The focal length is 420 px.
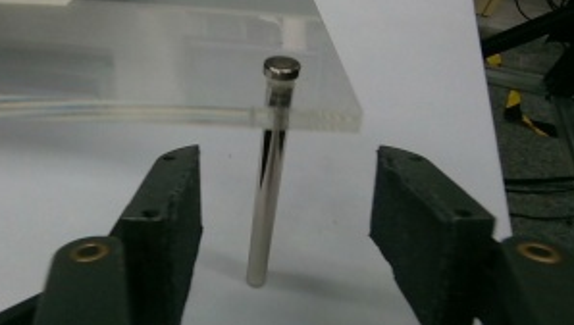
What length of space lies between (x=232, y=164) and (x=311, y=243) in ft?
0.14

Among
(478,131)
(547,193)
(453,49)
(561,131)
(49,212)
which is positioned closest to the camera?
(49,212)

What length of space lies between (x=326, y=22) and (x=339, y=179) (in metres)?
0.10

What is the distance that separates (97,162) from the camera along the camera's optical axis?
0.15m

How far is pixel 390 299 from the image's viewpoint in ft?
0.43

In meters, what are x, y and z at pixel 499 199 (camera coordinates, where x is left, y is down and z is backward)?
(-0.079, 0.013, -0.162)

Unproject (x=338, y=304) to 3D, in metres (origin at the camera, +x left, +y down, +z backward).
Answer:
(-0.015, 0.043, -0.129)

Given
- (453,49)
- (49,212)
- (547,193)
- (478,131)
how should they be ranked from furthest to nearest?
(547,193)
(453,49)
(478,131)
(49,212)

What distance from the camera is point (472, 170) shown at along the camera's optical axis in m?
0.17

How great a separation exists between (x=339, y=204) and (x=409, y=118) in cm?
5.8

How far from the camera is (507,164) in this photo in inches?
42.12

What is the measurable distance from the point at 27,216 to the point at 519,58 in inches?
57.73

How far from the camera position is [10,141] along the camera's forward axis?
0.15m

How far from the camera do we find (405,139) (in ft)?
0.57

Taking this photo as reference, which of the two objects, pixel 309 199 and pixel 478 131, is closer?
pixel 309 199

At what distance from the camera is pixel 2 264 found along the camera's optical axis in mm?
120

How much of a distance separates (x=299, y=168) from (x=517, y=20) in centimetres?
164.5

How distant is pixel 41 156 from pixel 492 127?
0.599 feet

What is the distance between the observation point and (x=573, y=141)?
1121 millimetres

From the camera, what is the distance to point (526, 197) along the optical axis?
1.01 m

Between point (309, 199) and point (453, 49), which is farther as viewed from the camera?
point (453, 49)

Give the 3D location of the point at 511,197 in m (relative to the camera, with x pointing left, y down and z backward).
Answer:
(-0.516, 0.079, -1.009)

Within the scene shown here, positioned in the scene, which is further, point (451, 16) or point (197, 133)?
point (451, 16)
